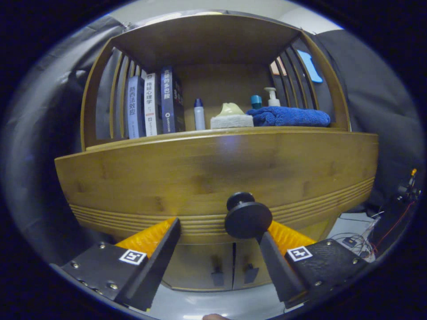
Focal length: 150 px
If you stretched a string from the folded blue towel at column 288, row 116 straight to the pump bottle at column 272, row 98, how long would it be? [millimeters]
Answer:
270
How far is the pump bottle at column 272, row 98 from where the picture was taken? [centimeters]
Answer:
45.3
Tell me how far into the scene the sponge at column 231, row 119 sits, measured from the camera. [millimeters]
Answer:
227
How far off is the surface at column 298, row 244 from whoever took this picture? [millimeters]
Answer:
79
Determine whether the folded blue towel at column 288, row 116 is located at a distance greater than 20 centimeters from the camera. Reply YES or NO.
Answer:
YES
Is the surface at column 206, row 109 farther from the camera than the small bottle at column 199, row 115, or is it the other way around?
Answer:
surface at column 206, row 109
